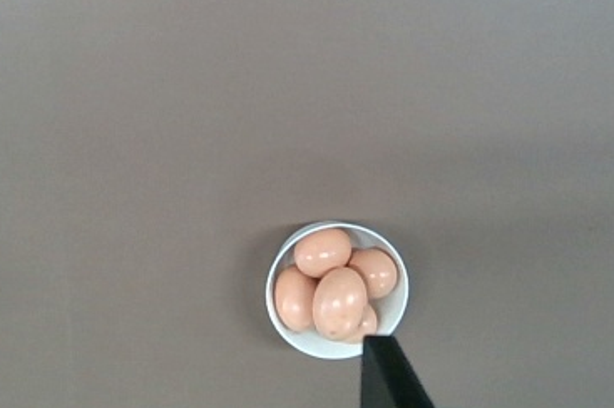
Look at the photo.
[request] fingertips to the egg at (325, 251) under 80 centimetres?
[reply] Yes.
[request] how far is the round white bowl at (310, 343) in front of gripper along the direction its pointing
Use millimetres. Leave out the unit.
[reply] 357
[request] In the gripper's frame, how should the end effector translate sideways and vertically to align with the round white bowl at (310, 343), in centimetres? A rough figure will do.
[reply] 9 right, then 18 down
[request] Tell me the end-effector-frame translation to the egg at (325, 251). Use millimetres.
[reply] 100 right, then 95 down, then 354 forward
